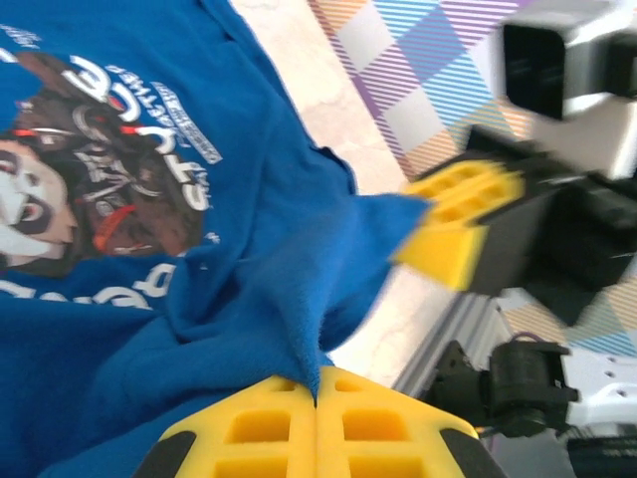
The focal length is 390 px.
Question: Give the depth of the point at <181, 446> relative to the camera.
Answer: The camera is 5.9cm from the point at <181, 446>.

Question: How far off is the point at <534, 204> from whoever took this picture?
Answer: The depth is 16.3cm.

Question: In this picture, how far from the camera is the point at <399, 327>?
Answer: Approximately 49.1cm.

Question: Given the point at <41, 358> and the point at <57, 237>, return the one closer to the camera.
Answer: The point at <41, 358> is the nearer one.

Question: How far away does the point at <430, 66> sit from the point where this was shot?
Answer: I'd estimate 66.2cm.

